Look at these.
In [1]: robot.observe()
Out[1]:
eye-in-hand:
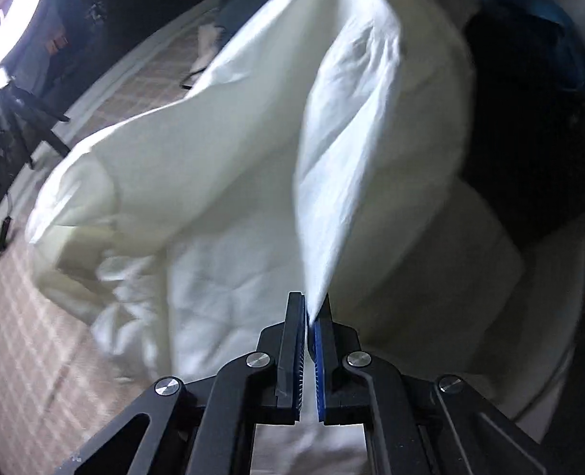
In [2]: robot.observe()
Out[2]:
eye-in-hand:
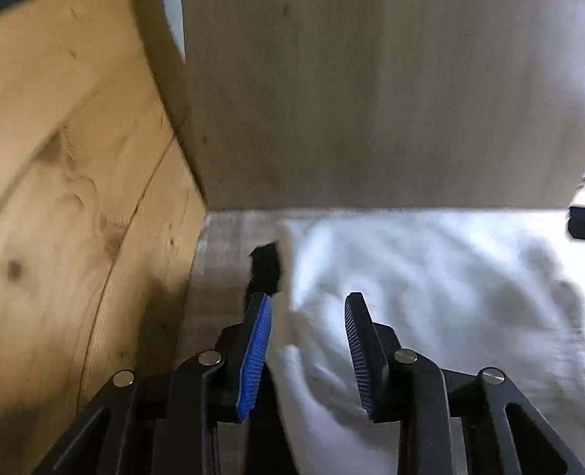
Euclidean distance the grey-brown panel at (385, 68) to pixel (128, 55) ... 20.4cm
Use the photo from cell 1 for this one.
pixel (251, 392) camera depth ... 6.4cm
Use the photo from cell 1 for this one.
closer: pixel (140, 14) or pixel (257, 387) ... Pixel (257, 387)
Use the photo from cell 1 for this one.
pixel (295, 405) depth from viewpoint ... 6.2cm
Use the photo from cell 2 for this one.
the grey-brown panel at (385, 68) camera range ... 20.5cm
